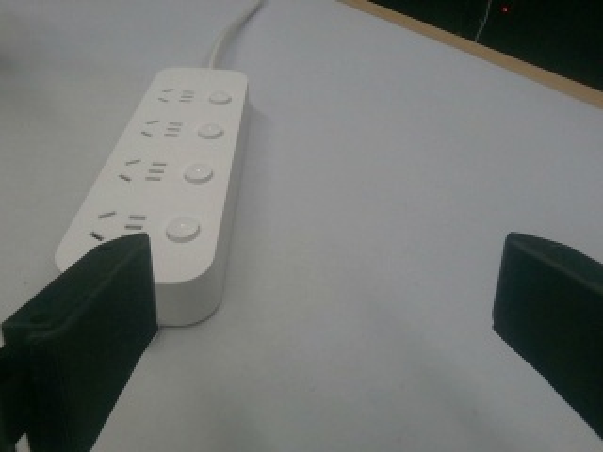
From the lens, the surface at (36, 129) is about 28.2cm away.
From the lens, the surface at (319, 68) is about 40.1cm away.
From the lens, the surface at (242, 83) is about 29.4cm away.
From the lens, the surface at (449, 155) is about 31.4cm away.
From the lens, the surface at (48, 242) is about 21.0cm away.
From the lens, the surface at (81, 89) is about 32.9cm away.
